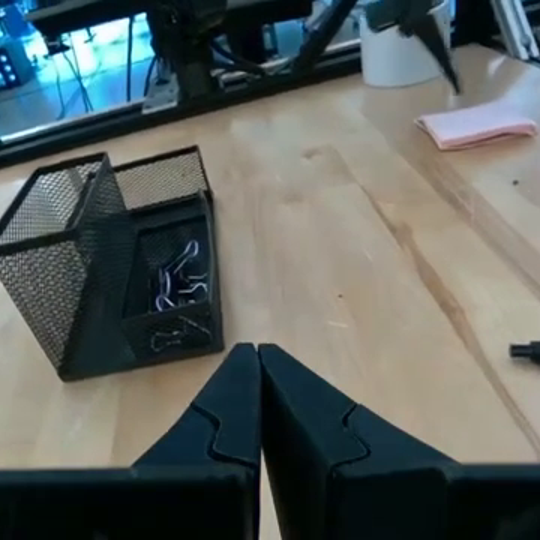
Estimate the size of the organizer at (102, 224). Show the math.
Physical size ≈ 14.1 cm
Edge pixels: (84, 156), (125, 370)
Size in pixels = √((125 − 84)² + (370 − 156)²) = 218 px
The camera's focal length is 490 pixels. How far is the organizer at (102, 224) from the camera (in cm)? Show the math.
Distance from the camera = focal length × physical size / size in pixels = 490 × 14.1 / 218 = 31.7 cm
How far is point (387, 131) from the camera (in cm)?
46.2
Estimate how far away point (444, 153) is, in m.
0.40
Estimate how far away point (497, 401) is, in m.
0.21
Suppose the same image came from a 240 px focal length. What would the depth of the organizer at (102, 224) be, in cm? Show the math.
Distance from the camera = focal length × physical size / size in pixels = 240 × 14.1 / 218 = 15.5 cm
